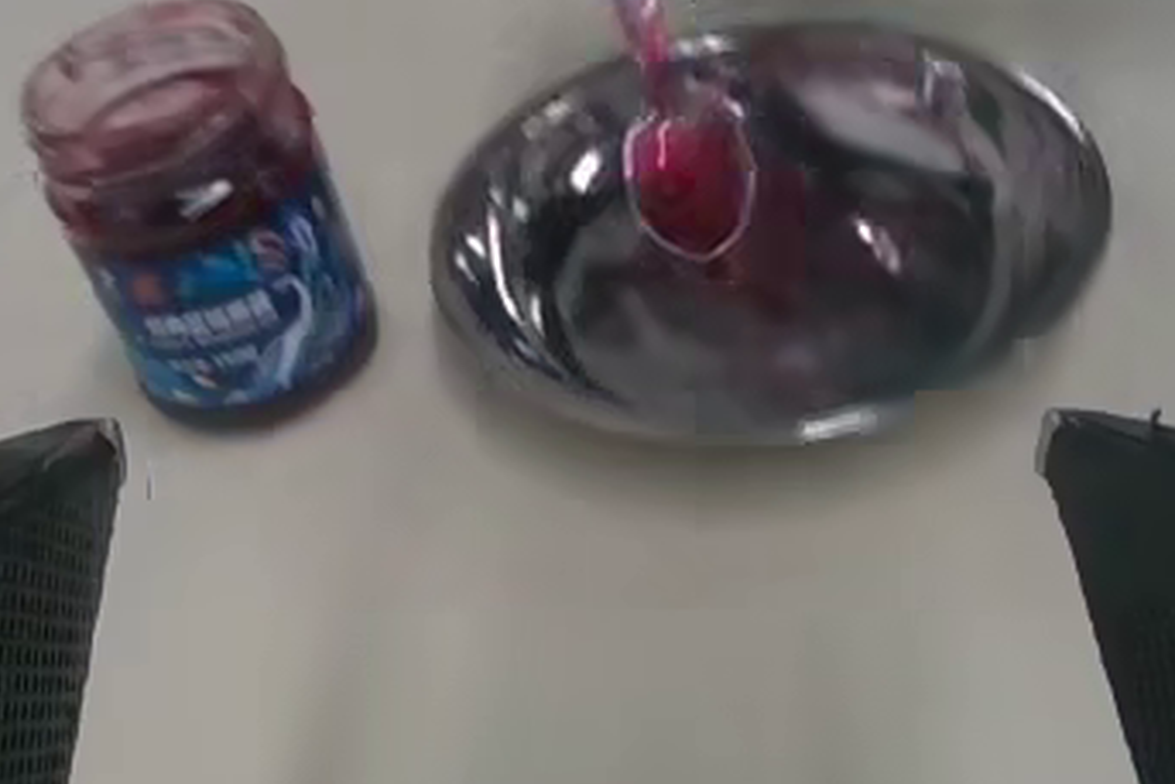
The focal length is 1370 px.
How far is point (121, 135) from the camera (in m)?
0.26
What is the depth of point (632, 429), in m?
0.25
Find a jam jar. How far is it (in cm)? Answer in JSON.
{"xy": [169, 121], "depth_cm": 25.6}
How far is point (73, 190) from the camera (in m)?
0.26
